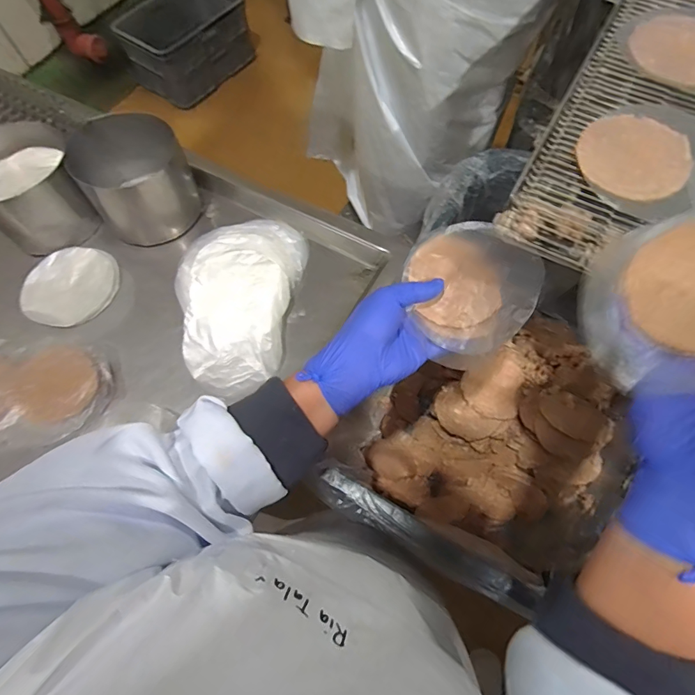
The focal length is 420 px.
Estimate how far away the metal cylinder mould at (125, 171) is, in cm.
58.7
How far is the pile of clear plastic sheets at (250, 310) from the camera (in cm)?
54.8
